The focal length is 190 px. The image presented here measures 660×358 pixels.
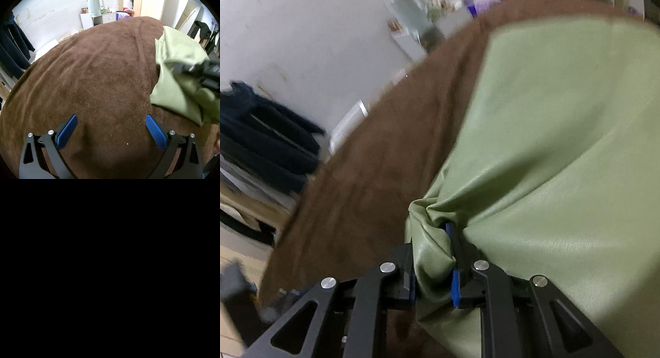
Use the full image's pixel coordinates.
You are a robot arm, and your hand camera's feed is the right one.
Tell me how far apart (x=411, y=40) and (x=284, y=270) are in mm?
1102

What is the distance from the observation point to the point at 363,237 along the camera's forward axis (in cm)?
23.0

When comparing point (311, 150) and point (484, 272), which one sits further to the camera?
point (311, 150)

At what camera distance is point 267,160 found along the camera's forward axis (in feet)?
1.923

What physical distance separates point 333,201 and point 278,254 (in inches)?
9.74

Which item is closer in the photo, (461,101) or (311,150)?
(461,101)

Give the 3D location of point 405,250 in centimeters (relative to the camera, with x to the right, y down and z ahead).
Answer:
(-1.7, 3.6, 9.2)

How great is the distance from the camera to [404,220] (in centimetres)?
21.1

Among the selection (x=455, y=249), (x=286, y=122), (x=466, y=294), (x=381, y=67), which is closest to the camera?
(x=466, y=294)

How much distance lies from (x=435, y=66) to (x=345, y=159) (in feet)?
0.759

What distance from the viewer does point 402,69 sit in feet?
3.663

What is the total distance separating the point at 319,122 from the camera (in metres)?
1.004

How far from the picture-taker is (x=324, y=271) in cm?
24.0

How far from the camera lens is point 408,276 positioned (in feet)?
0.246

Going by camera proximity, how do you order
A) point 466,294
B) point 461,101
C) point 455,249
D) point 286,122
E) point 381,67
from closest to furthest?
point 466,294, point 455,249, point 461,101, point 286,122, point 381,67

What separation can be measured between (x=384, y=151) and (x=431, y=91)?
117mm

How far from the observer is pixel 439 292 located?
0.080m

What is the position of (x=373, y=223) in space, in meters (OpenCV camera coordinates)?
(-0.084, 0.056, 0.232)

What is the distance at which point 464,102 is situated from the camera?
23.9cm

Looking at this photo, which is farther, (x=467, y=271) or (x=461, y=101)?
(x=461, y=101)

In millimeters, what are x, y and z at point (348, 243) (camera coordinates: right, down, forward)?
(-127, 89, 239)

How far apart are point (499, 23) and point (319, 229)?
0.511 metres

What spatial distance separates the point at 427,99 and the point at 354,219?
8.09 inches
